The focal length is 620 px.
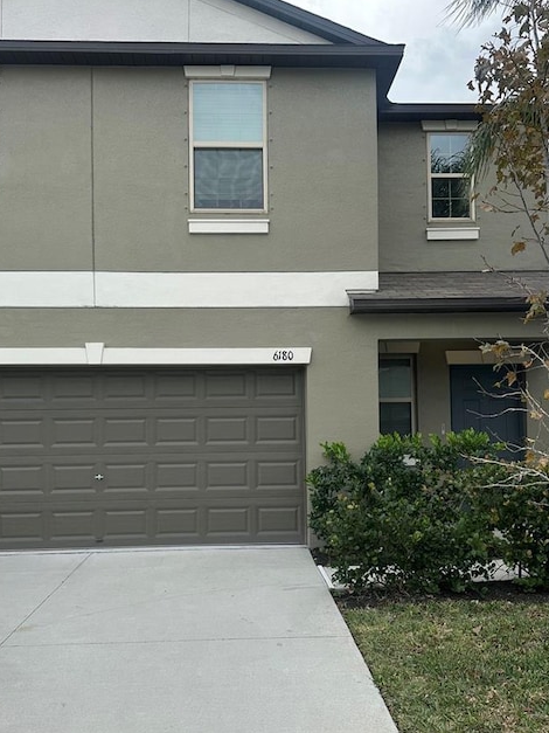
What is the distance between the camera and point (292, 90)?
8.23 metres

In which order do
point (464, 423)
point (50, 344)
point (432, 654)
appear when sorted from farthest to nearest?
1. point (464, 423)
2. point (50, 344)
3. point (432, 654)

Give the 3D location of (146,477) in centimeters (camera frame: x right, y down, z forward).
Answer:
(-167, 145, 794)

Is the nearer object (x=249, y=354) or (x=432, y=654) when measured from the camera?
(x=432, y=654)

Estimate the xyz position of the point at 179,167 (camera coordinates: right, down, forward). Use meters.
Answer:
(-1.22, -2.54, 8.05)

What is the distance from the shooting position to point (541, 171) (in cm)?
488

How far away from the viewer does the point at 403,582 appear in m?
5.95

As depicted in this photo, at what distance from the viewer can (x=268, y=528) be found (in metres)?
7.96

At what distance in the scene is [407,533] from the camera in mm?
5802

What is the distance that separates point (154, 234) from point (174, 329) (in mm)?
1238

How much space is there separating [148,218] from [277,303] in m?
1.97

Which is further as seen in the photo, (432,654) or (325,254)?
(325,254)

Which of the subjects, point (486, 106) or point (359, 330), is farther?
point (359, 330)

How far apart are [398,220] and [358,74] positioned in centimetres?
206

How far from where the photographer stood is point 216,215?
26.4ft

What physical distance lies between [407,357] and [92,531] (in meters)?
5.13

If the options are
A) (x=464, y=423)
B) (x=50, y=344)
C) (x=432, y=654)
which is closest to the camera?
(x=432, y=654)

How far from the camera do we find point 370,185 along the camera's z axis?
8224 millimetres

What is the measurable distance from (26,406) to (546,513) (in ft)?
20.4

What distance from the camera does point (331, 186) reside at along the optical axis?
8.16m

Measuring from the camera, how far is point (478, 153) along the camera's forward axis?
7.40 metres

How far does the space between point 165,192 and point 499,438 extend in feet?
19.1

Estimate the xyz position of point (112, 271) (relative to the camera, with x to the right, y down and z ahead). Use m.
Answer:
(-2.06, -1.20, 7.89)
